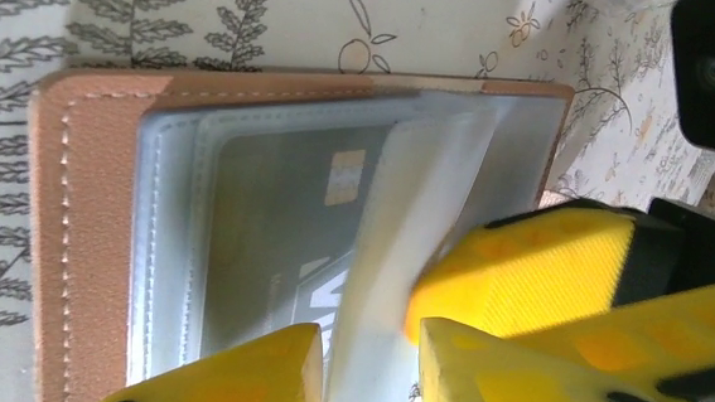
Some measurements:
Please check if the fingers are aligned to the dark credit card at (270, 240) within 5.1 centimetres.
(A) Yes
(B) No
(A)
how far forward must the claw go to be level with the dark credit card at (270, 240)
0.7 centimetres
